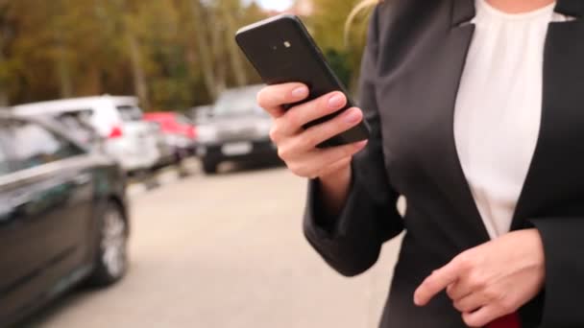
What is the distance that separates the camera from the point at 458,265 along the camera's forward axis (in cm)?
104

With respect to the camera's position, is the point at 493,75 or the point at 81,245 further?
the point at 81,245

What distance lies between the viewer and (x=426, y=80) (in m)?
1.19

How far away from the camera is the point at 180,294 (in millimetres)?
5363

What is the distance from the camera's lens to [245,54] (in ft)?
3.81

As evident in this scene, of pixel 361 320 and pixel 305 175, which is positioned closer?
pixel 305 175

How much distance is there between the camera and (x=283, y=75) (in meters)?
1.13

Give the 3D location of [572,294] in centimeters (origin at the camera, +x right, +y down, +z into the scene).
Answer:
(43, 20, 101)

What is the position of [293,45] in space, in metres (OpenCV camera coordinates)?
(0.00, -0.20, 1.11)

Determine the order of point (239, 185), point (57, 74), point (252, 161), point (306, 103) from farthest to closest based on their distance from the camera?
1. point (57, 74)
2. point (252, 161)
3. point (239, 185)
4. point (306, 103)

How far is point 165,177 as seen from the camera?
14383mm

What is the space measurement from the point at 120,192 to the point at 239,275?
1.51 meters

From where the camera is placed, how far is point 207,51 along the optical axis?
39.8 m

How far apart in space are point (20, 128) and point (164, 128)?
1330cm

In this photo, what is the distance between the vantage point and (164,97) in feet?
135

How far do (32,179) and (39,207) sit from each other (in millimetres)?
218

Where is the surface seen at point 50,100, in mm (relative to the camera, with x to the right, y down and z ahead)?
(-12868, -3403, 34906)

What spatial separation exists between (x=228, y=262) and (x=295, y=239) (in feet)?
3.05

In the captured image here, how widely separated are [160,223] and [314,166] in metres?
7.78

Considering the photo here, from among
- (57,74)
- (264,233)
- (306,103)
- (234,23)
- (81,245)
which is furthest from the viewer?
(234,23)

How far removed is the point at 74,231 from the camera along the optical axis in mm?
5098

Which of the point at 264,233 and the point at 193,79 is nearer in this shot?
the point at 264,233

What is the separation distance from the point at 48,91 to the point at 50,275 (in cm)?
3191
